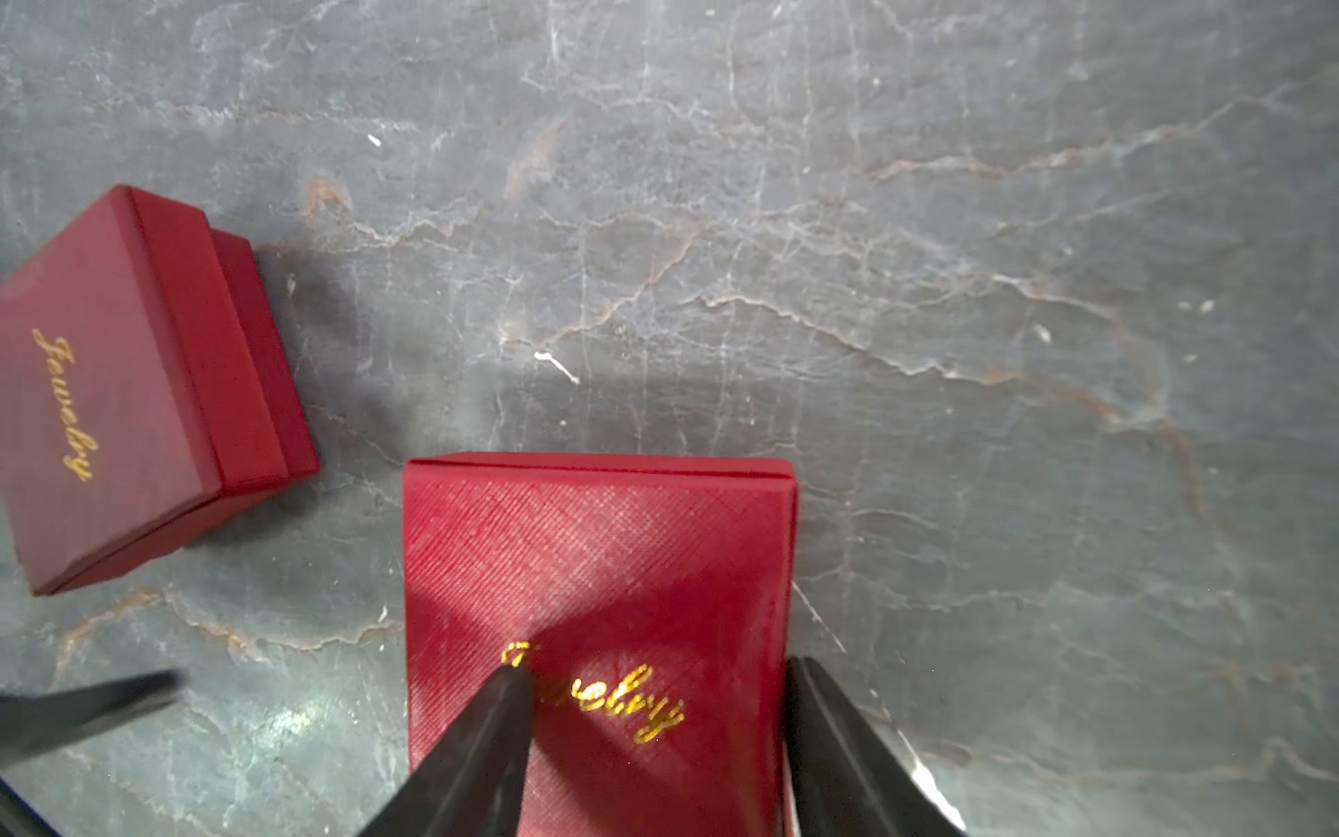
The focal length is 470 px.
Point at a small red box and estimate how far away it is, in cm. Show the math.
Location: (607, 568)
Endpoints: (407, 643), (784, 649)
Size in the image = √((784 - 407)² + (649 - 643)²) = 377 px
True size ≈ 7.5 cm
Distance = focal length × true size / size in the image = 470 × 7.5 / 377 = 9.4 cm
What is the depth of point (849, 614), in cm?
11.3
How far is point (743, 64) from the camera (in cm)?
11.6
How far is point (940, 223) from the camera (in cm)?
10.6
